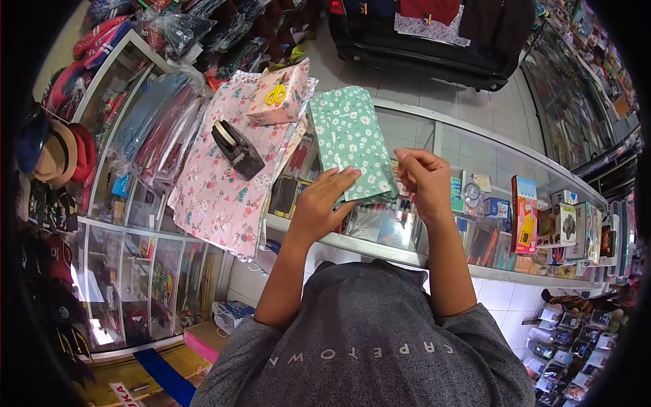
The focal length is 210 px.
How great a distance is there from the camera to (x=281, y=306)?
1.202 feet

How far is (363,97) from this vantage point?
16.40 inches

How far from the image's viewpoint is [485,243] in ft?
1.760

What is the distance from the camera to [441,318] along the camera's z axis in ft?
1.049

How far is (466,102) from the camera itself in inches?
60.82

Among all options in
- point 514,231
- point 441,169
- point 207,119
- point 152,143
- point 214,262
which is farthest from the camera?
point 214,262

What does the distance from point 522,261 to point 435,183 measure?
628mm

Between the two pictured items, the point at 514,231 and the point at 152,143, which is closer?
the point at 514,231

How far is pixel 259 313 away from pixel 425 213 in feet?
1.248

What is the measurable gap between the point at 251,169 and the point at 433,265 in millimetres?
440

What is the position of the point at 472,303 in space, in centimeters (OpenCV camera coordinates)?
(28.0, 20.8, 31.0)

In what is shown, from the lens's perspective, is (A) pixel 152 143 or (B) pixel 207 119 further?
(B) pixel 207 119

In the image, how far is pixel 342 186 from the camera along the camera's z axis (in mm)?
325

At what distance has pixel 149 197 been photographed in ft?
2.721

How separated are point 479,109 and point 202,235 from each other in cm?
228.5

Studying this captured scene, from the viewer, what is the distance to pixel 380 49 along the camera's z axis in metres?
1.183

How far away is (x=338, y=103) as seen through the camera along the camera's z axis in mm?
421

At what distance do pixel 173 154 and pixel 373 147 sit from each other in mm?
585

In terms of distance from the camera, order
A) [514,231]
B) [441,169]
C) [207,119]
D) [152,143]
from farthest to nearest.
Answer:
[207,119] > [152,143] > [514,231] > [441,169]

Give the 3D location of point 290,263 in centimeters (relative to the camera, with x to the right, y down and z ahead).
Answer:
(-8.0, 11.9, 37.1)

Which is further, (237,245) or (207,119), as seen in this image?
(207,119)

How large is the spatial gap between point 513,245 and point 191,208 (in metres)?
0.835

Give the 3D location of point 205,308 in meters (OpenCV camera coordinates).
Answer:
(-1.051, 0.894, 1.297)
